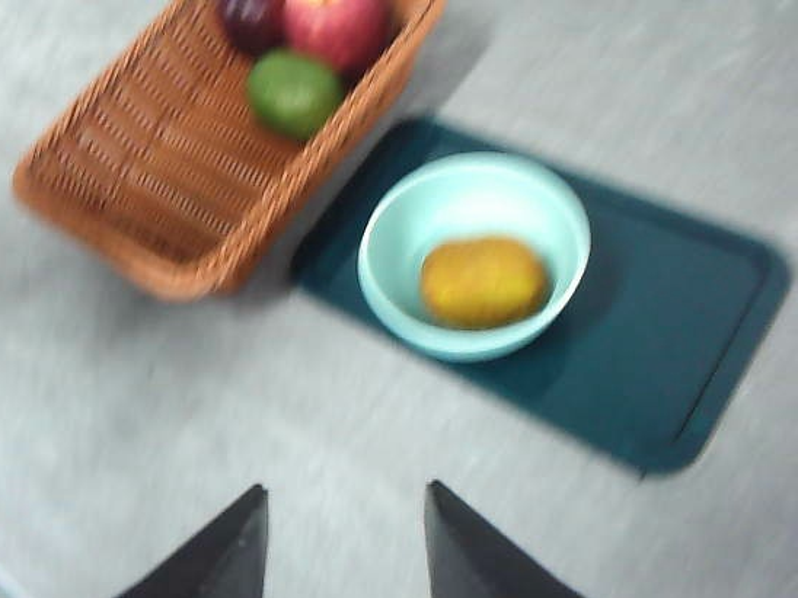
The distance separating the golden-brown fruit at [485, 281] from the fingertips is 25.4 centimeters.
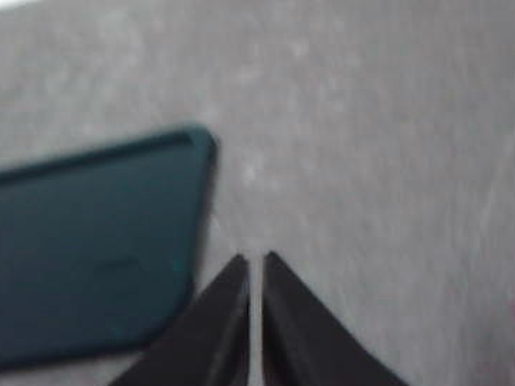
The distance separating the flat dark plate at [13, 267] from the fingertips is 27.2 centimeters.
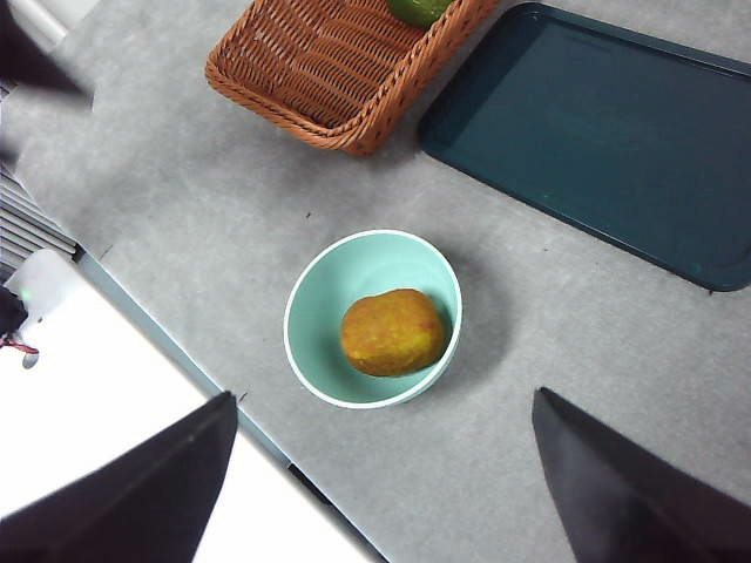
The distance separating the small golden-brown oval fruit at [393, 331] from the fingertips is 21.3 centimeters.
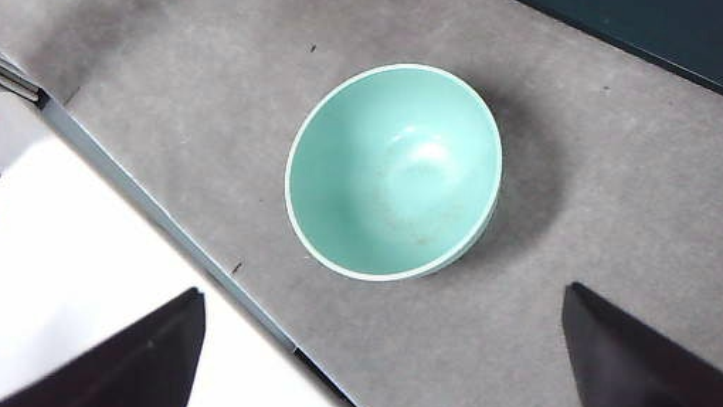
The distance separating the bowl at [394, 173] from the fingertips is 26.0 centimeters.
